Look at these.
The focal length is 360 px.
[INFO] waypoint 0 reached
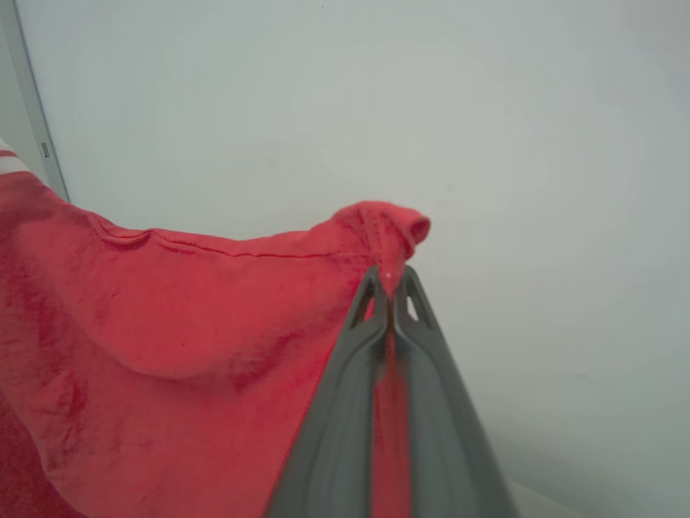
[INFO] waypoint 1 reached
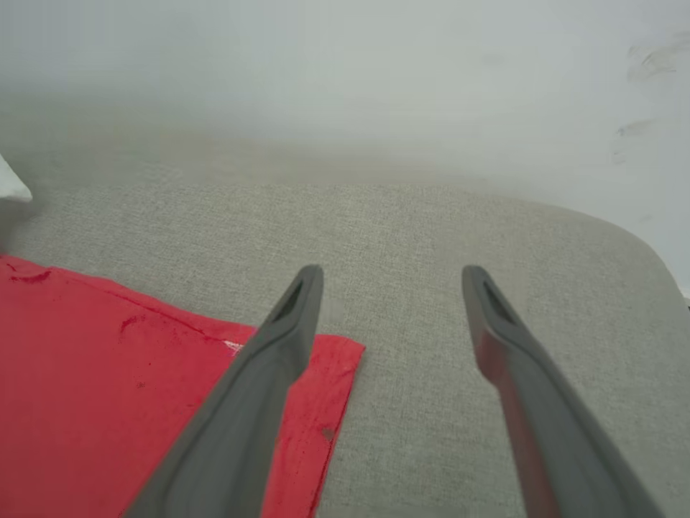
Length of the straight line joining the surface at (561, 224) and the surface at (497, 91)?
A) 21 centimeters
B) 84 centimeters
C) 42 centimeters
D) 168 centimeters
A
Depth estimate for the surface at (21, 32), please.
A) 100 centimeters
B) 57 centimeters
B
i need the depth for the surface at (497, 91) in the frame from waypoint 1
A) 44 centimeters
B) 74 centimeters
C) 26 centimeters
A
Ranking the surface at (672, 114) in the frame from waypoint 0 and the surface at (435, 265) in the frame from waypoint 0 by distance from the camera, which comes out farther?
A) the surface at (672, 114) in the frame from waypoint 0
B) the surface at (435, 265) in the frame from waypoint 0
B
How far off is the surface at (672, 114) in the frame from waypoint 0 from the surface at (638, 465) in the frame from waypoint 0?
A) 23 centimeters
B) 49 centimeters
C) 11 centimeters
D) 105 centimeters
B
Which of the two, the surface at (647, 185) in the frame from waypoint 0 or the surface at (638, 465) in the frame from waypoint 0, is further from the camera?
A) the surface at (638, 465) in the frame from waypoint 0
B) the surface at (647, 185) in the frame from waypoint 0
A
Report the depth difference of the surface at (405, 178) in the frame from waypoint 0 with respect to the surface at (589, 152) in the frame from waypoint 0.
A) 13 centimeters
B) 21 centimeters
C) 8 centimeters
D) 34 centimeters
A
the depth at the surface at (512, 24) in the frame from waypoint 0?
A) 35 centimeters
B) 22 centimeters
A
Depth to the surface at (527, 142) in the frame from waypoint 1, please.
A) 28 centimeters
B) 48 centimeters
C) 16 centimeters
B
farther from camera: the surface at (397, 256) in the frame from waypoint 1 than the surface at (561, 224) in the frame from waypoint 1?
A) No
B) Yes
A
